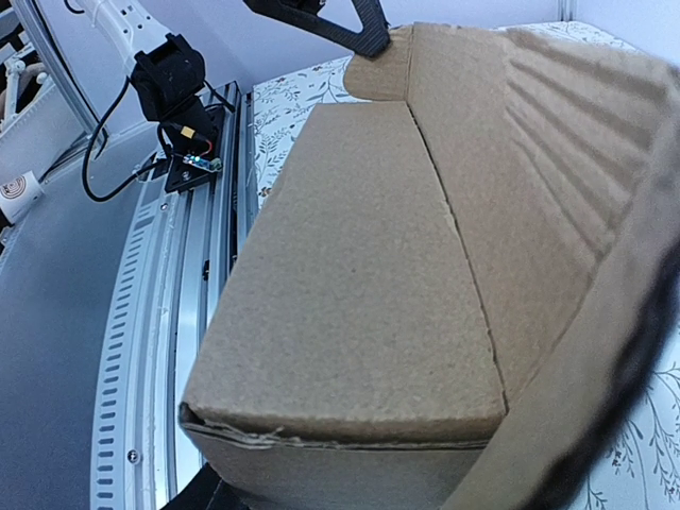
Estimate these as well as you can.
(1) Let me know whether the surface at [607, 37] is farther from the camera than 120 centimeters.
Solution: No.
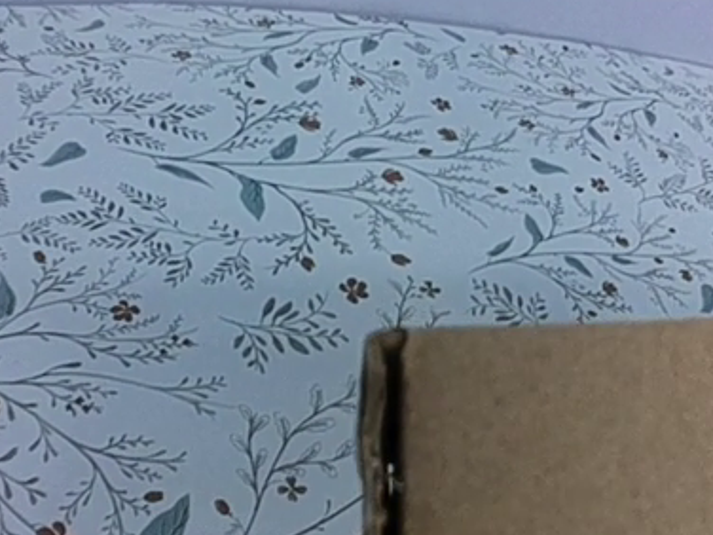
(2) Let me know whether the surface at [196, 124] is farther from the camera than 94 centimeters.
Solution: No.
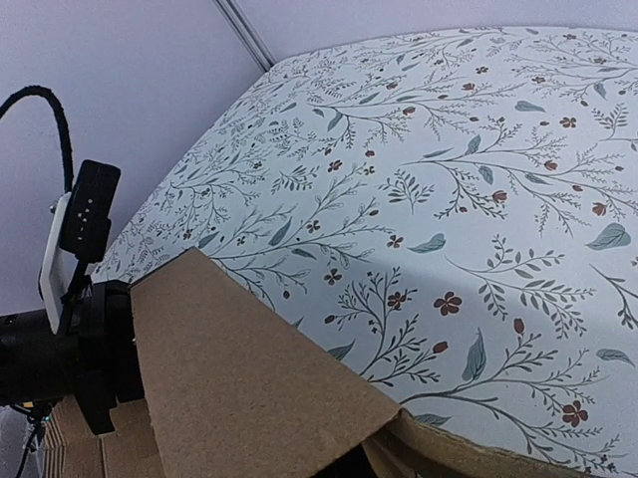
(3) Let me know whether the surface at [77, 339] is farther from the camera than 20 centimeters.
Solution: No.
